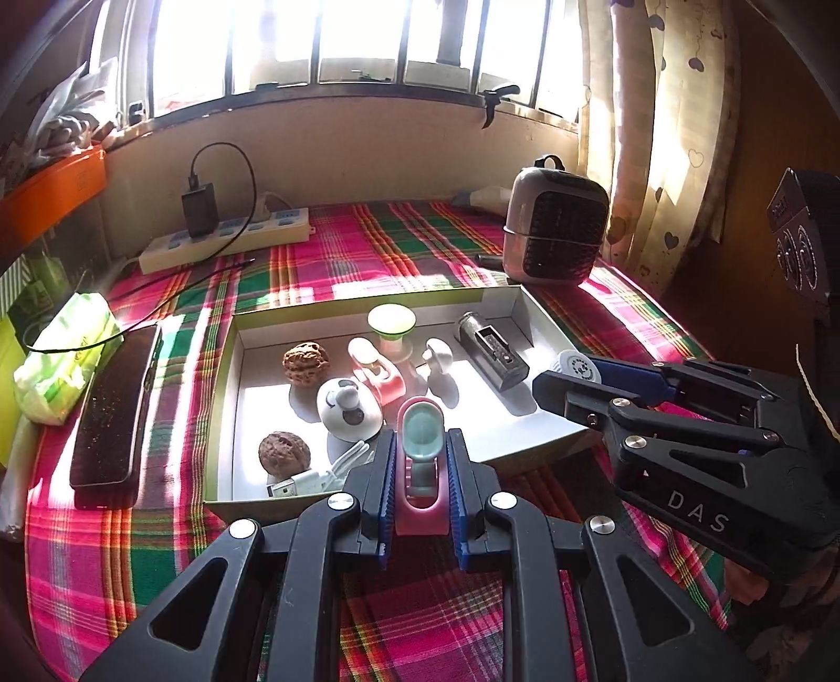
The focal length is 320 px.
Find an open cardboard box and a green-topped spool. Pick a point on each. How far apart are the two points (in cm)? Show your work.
Open cardboard box: at (368, 305), depth ~ 24.2 cm
Green-topped spool: at (391, 328), depth ~ 22.2 cm
Offset in the image plane ~ 2.8 cm
Depth offset = 24.2 - 22.2 = 2.0 cm
Total distance = sqrt(offset in the image plane**2 + depth offset**2) = sqrt(2.8**2 + 2.0**2) = 3.4 cm
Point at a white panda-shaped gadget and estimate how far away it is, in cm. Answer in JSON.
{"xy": [347, 409], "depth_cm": 18.1}
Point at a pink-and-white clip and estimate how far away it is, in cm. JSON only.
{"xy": [376, 373], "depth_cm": 20.7}
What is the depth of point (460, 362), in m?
0.246
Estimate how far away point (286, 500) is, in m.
0.125
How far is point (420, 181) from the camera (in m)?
0.524
